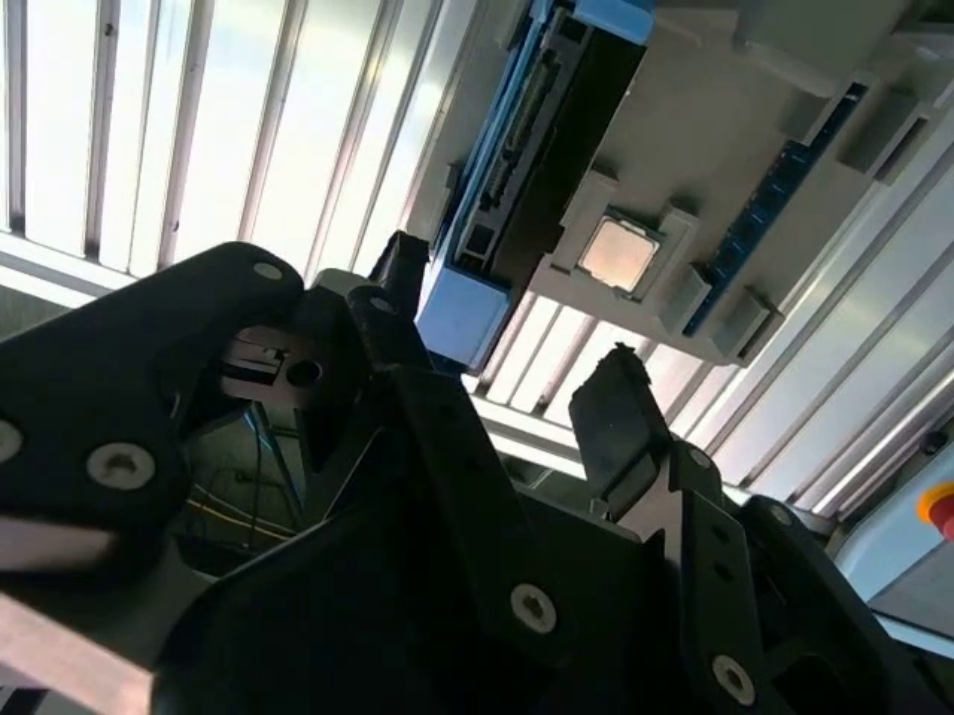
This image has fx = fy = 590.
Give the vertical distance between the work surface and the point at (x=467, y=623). 27.2 centimetres.
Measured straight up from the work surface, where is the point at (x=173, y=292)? 23.3 centimetres.
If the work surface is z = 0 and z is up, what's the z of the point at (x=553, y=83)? 15.6 centimetres.
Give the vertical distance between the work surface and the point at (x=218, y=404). 23.4 centimetres.
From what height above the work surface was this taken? 30.9 centimetres.
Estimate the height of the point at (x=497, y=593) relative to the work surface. 26.9 centimetres.
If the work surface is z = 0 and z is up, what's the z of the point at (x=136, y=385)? 25.3 centimetres.
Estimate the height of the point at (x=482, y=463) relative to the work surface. 24.8 centimetres.
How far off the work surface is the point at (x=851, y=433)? 0.0 centimetres.
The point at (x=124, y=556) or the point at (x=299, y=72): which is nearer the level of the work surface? The point at (x=299, y=72).
